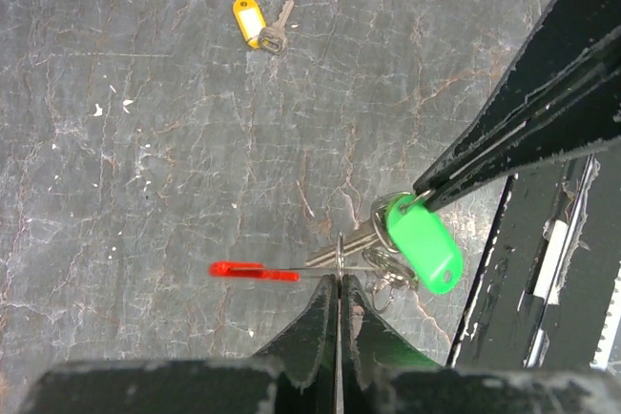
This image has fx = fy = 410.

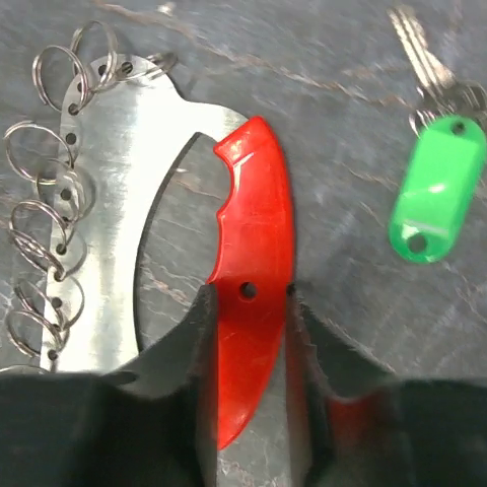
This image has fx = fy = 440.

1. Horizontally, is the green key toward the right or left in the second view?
Right
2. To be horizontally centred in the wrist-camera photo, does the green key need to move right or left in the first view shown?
Left
